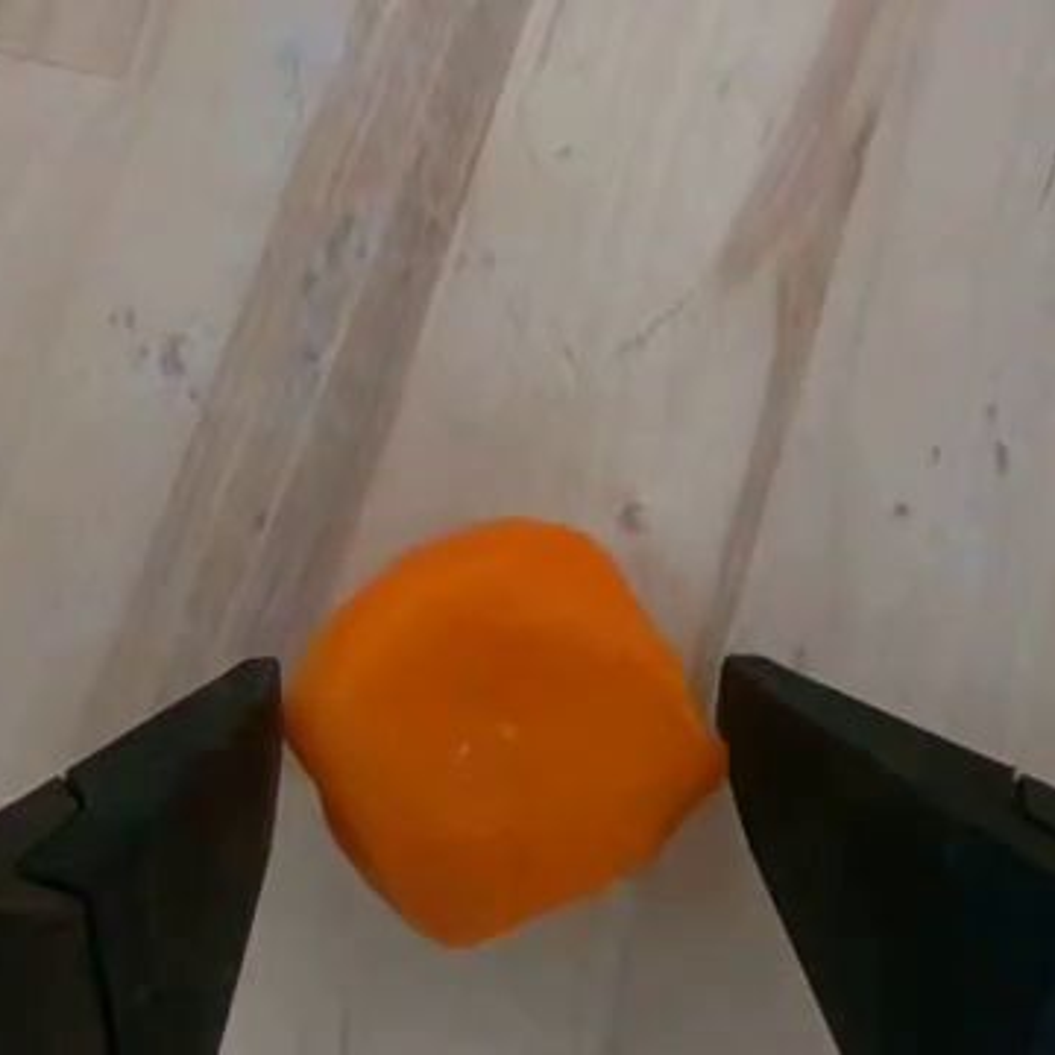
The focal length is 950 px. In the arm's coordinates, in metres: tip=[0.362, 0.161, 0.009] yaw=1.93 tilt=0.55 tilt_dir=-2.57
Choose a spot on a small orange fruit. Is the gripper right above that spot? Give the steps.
Small orange fruit: at (490, 716)
Going straight down, the gripper lands at: (497, 692)
Error right in the picture: about 0.000 m
Error up in the picture: about -0.002 m
Picture right, in the arm's axes = (cos(yaw), sin(yaw)) = (cos(1.93), sin(1.93)) = (-0.352, 0.936)
Picture up, in the arm's axes = (-sin(yaw), cos(yaw)) = (-0.936, -0.352)
Move = error right * picture right + error up * picture up = 0.000 * (-0.352, 0.936) + (-0.002) * (-0.936, -0.352) = (0.002, 0.001) m
Goal = tip + move = (0.362, 0.161) + (0.002, 0.001) = (0.364, 0.162) m
Distance to move = sqrt(0.002^2 + 0.001^2) = 0.002 m
Lined up (within 0.02 m)? 0.002 < 0.02, so yes
